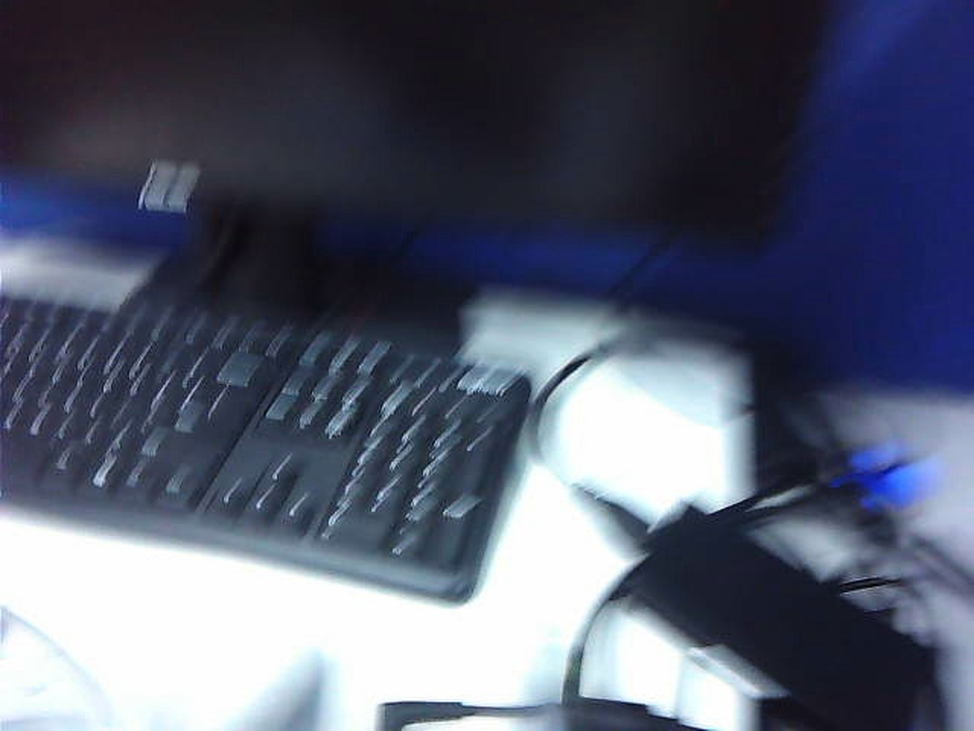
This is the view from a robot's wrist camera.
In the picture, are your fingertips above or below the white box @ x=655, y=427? below
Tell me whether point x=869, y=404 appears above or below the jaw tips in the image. above
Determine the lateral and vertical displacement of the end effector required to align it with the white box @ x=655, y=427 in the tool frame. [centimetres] 10.4 cm to the right, then 18.1 cm down
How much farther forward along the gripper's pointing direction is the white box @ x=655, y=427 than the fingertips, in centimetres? approx. 29.1 cm
